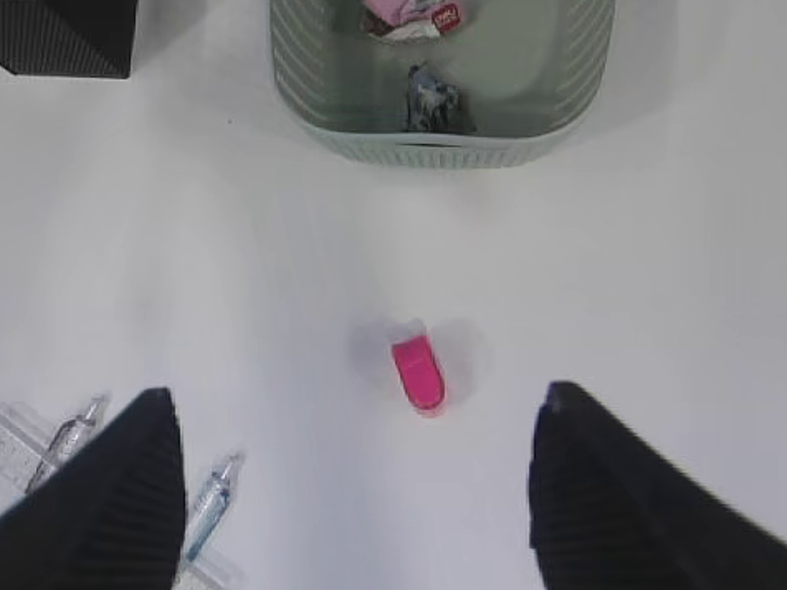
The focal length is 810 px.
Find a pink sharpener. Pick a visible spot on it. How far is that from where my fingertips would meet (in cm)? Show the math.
Where the fingertips would meet: at (350, 407), depth ≈ 12.1 cm
Pink sharpener: at (415, 361), depth ≈ 39.1 cm
Ahead = object depth − fingertip depth = 39.1 − 12.1 = 27.0 cm
Right of the fingertips ≈ 2.9 cm
Down from the fingertips ≈ 3.4 cm
Straight-line distance = √(ahead² + right² + down²) = √(27.0² + 2.9² + 3.4²) = 27.4 cm
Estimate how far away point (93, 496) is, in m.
0.09
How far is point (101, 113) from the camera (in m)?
0.47
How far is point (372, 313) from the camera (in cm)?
43.0
